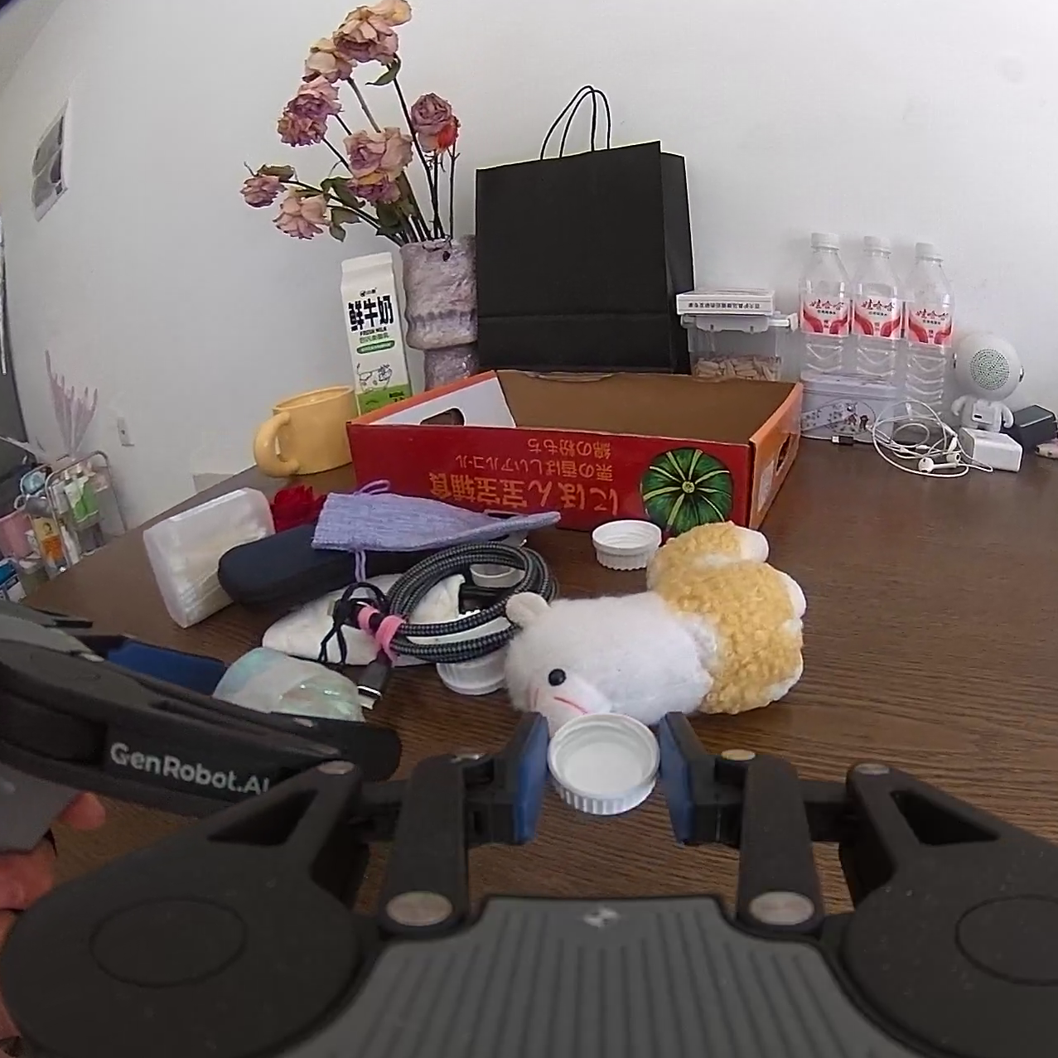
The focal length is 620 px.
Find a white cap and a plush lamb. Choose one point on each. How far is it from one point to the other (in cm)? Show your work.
White cap: at (604, 756), depth: about 12.4 cm
Plush lamb: at (710, 640), depth: about 22.0 cm
Gap in the image plane: about 4.1 cm
Depth gap = 22.0 - 12.4 = 9.6 cm
Distance = sqrt(gap in the image plane^2 + depth gap^2) = sqrt(4.1^2 + 9.6^2) = 10.4 cm
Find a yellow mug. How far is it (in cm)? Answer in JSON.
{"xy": [305, 438], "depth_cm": 58.2}
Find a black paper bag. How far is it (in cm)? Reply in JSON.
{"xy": [586, 258], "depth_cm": 63.8}
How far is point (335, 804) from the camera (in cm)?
7.7
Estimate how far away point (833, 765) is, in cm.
21.9
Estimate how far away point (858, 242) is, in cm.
60.4
